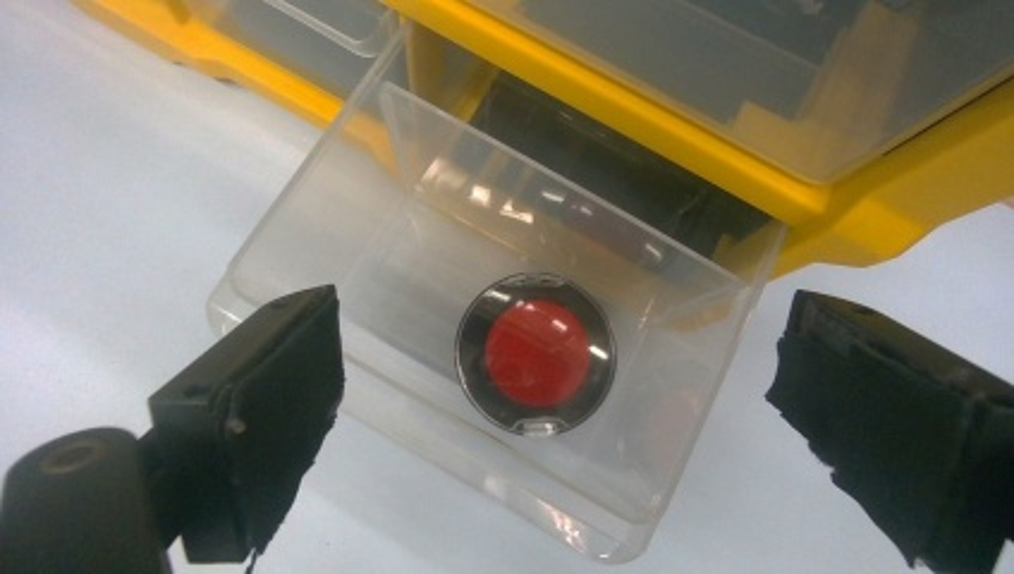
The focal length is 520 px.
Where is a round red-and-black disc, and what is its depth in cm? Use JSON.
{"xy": [536, 347], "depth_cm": 19.4}
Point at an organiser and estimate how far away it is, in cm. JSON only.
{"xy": [402, 221], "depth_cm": 23.8}
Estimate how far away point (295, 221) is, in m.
0.14
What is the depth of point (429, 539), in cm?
20.7
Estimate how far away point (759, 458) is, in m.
0.23
